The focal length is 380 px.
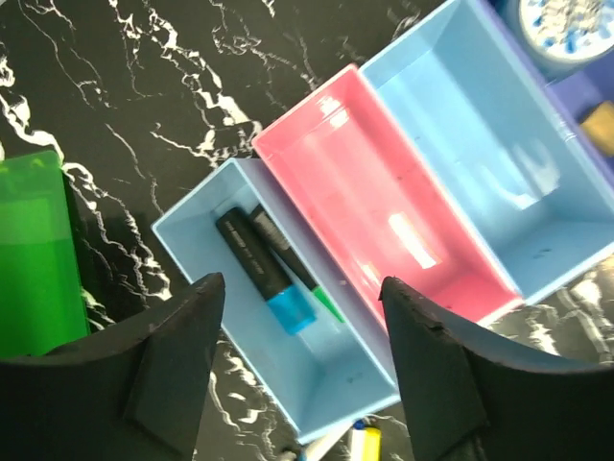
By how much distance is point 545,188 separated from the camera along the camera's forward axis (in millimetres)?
257

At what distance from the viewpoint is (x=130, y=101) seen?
0.300 meters

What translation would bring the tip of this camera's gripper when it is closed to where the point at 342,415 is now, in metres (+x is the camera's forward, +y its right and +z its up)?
(0.077, 0.022, -0.091)

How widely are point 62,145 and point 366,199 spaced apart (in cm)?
25.4

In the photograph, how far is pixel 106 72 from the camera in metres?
0.300

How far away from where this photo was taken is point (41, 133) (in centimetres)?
30.9

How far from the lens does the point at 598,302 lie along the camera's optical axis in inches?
11.06

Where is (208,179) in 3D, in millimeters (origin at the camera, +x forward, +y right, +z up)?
(227, -60, 33)

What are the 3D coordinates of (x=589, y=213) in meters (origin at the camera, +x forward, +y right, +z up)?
(0.228, 0.173, 0.013)

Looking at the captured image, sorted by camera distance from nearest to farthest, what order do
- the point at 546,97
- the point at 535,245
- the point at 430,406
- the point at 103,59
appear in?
1. the point at 430,406
2. the point at 546,97
3. the point at 535,245
4. the point at 103,59

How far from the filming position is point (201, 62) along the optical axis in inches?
11.52

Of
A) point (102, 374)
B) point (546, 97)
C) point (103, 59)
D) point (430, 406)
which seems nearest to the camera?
point (102, 374)

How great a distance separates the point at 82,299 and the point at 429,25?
32.7 centimetres

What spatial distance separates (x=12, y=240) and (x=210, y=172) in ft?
0.588

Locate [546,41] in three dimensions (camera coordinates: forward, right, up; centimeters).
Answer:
(20.1, 12.9, 10.4)

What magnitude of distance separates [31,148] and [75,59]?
8.3 cm

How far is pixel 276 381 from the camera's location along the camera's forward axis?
0.249 metres

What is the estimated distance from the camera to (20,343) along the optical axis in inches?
12.23

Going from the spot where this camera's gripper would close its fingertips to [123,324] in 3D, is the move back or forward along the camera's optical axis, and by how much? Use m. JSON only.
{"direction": "back", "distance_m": 0.056}

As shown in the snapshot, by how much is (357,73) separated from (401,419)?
0.262 meters

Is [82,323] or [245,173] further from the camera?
[82,323]

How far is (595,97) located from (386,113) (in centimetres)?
17.3

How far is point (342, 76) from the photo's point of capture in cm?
21.3

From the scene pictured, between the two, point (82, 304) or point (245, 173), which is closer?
point (245, 173)

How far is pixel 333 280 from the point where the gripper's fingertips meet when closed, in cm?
8.9

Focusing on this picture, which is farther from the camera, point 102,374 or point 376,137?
point 376,137

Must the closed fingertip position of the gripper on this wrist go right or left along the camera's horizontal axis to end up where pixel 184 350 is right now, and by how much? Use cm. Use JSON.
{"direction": "left", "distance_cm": 3.2}
